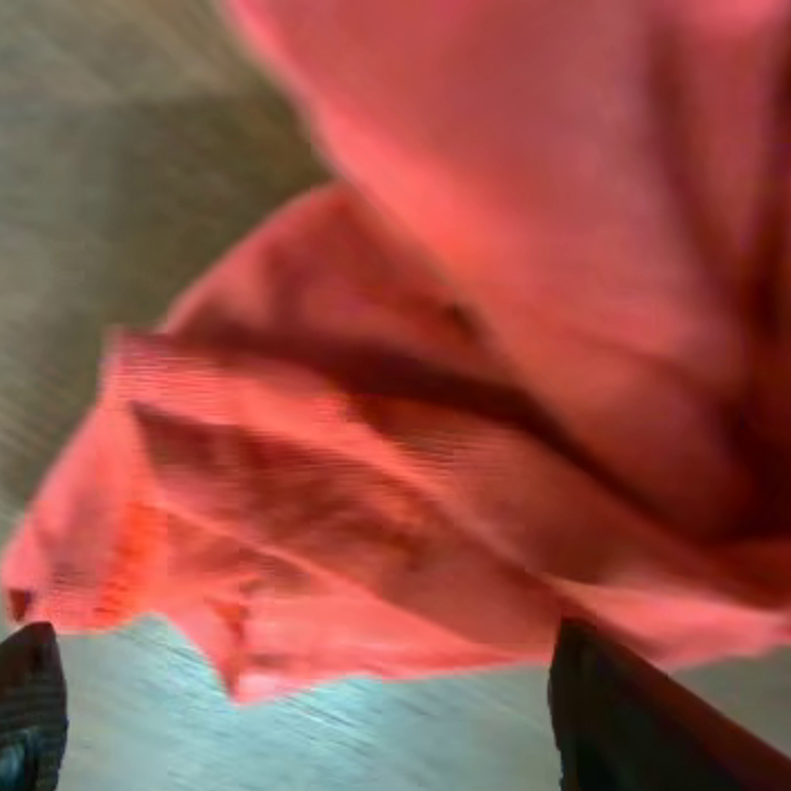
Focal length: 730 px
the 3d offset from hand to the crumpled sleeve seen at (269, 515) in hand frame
Left 0.5cm / up 1.7cm / forward 0.9cm.
